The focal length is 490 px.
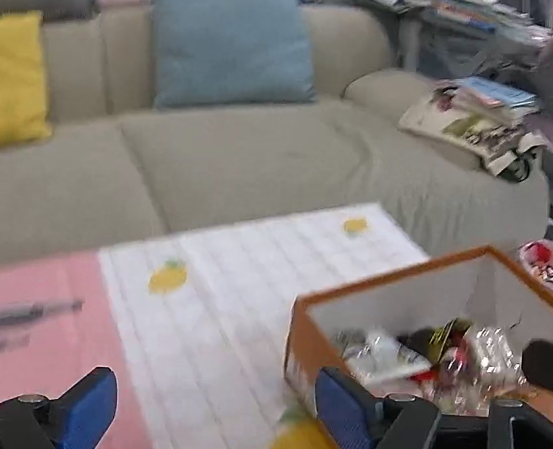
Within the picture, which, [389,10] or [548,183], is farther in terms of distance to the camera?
[389,10]

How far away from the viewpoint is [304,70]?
4.417ft

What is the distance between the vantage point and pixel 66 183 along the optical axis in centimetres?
87.9

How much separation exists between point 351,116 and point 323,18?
0.47 m

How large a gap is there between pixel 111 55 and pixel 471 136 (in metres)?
1.00

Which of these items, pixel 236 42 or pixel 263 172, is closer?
pixel 263 172

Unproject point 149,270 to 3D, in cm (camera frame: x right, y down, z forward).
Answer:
(-18.2, 6.5, 68.4)

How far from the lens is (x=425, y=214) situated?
1.03 metres

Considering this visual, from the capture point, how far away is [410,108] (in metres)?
1.37

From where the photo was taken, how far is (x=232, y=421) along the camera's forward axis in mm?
472

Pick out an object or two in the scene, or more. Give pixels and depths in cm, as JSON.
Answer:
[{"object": "open orange-rimmed cardboard box", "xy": [404, 281], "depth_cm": 53.6}]

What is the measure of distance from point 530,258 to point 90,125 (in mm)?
1178

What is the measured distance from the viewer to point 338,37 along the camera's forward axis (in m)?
1.54

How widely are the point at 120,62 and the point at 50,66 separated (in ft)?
0.66

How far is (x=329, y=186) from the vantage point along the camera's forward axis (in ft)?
3.10

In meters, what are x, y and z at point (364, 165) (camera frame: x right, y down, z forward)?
(0.187, -0.124, 1.022)

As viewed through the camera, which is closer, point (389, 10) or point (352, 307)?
point (352, 307)

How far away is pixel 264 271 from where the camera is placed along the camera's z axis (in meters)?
0.70
